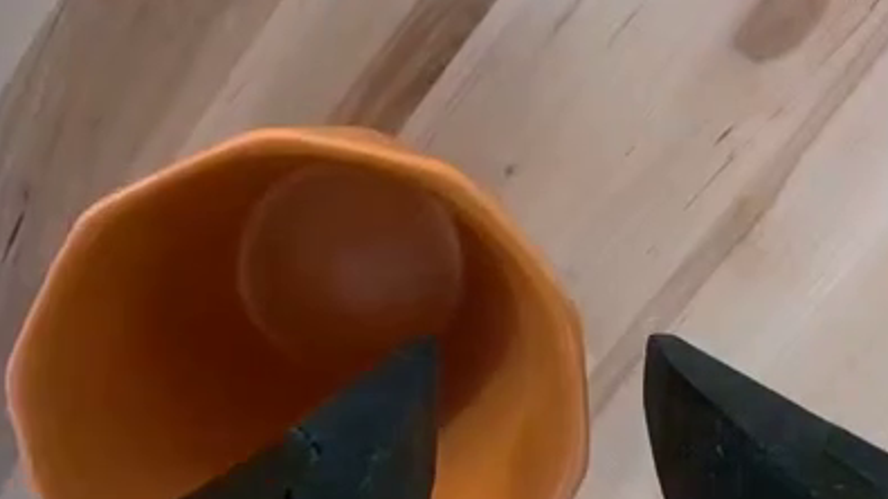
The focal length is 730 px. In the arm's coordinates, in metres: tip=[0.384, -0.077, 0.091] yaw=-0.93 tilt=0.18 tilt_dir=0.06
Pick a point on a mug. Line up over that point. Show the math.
Mug: at (342, 198)
Where the gripper would land: (487, 242)
Offset right in the picture ≈ -0.039 m
Offset up in the picture ≈ 0.014 m
Picture right, in the arm's axes = (cos(yaw), sin(yaw)) = (cos(-0.93), sin(-0.93)) = (0.598, -0.802)
Picture up, in the arm's axes = (-sin(yaw), cos(yaw)) = (0.802, 0.598)
Move = offset right × picture right + offset up × picture up = -0.039 × (0.598, -0.802) + 0.014 × (0.802, 0.598) = (-0.012, 0.040) m
Target = tip + move = (0.384, -0.077) + (-0.012, 0.040) = (0.372, -0.037) m
Distance to move = √((-0.012)² + 0.040²) = 0.042 m
Already lined up (within 0.02 m)? 0.042 ≥ 0.02, so no
